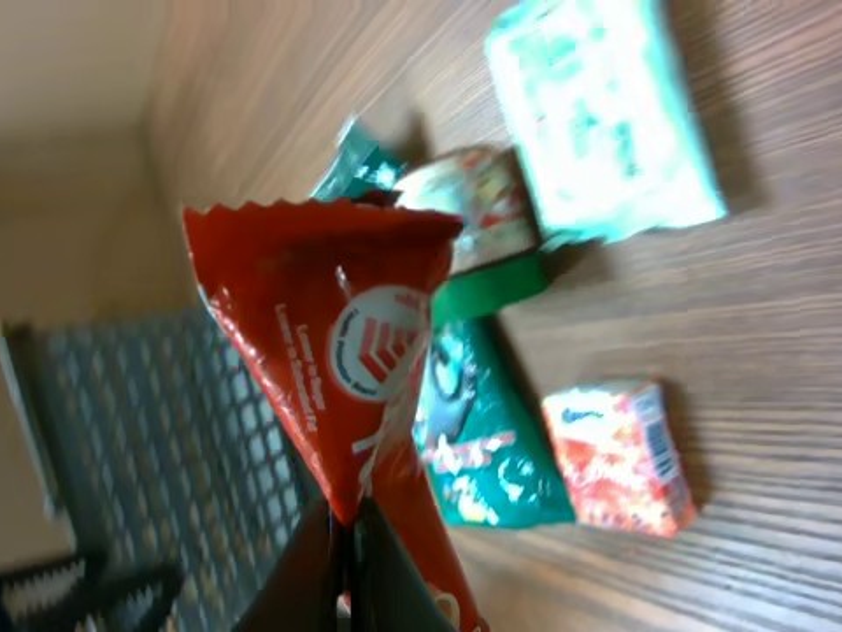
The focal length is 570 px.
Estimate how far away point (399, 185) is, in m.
0.305
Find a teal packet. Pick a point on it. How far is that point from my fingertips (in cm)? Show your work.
Where the fingertips would meet: at (344, 523), depth ≈ 9.5 cm
Teal packet: at (586, 69), depth ≈ 23.7 cm
Forward = object depth - fingertip depth = 23.7 - 9.5 = 14.2 cm
Right of the fingertips ≈ 10.1 cm
Down from the fingertips ≈ -13.8 cm
Total distance = sqrt(forward^2 + right^2 + down^2) = sqrt(14.2^2 + 10.1^2 + (-13.8)^2) = 22.2 cm
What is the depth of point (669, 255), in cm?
25.7
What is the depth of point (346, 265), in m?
0.085
